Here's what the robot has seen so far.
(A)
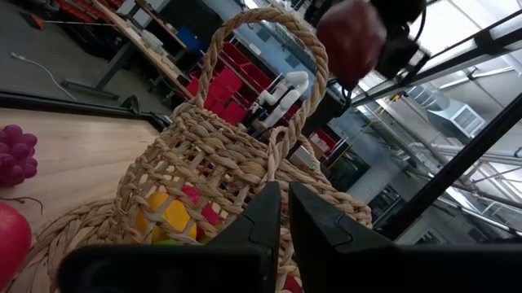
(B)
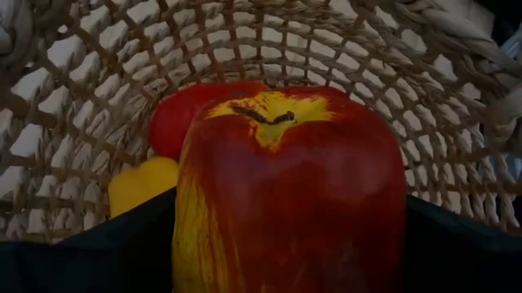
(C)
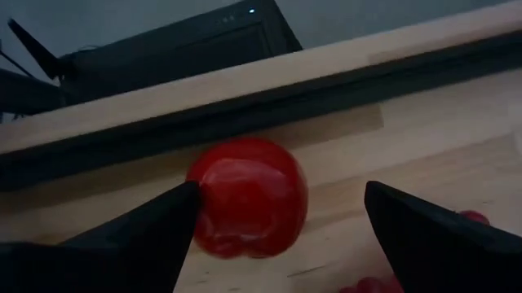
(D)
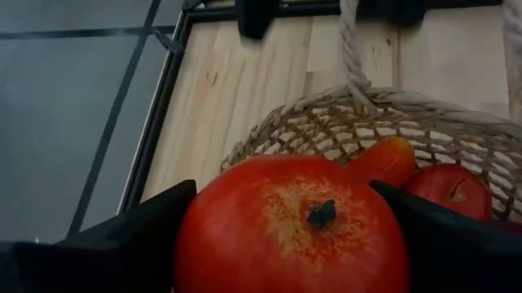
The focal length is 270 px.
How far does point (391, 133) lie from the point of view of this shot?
30cm
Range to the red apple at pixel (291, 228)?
7cm
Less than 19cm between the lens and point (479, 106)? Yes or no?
no
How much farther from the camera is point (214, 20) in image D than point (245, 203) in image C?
45cm
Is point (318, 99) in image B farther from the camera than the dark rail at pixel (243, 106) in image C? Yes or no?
no
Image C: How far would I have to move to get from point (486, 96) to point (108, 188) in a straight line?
24cm
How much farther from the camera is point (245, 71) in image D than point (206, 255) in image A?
45cm
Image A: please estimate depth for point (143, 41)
275cm
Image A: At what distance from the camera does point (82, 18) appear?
374cm
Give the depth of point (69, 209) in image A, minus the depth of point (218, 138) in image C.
17cm
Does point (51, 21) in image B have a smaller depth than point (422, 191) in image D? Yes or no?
yes
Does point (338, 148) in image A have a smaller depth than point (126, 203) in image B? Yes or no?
no
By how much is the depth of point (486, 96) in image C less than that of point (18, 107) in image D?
178cm
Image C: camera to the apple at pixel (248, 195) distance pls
10cm
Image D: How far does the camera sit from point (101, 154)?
164cm
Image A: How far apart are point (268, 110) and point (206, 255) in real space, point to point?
285cm
